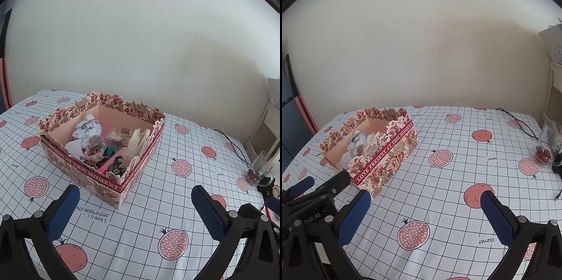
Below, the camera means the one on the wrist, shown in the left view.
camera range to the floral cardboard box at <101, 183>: 8.0 inches
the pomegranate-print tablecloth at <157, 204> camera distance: 10.3 inches
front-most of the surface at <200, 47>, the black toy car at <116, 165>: the black toy car at <116, 165>
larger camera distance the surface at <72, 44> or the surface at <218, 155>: the surface at <72, 44>
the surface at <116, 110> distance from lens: 15.8 inches
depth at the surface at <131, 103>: 14.5 inches
